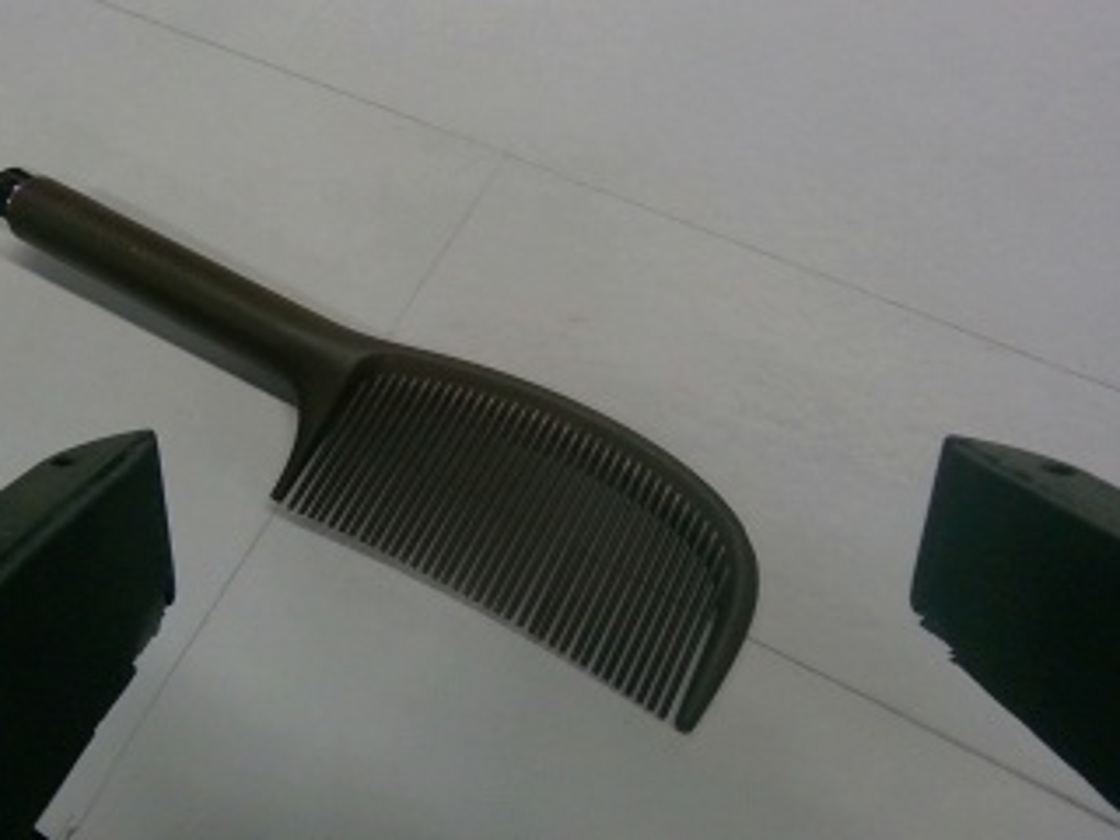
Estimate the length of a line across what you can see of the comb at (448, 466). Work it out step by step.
Actual size ≈ 21.2 cm
Edge pixels: (5, 222), (747, 631)
Size in the image = √((747 − 5)² + (631 − 222)²) = 847 px
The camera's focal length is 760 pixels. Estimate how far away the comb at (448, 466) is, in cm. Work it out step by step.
Depth = focal length × actual size / size in the image = 760 × 21.2 / 847 = 19.0 cm
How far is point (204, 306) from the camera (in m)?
0.191
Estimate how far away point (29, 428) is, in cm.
19.7
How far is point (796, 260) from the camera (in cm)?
19.7
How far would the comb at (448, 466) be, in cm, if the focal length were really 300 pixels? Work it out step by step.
Depth = focal length × actual size / size in the image = 300 × 21.2 / 847 = 7.5 cm
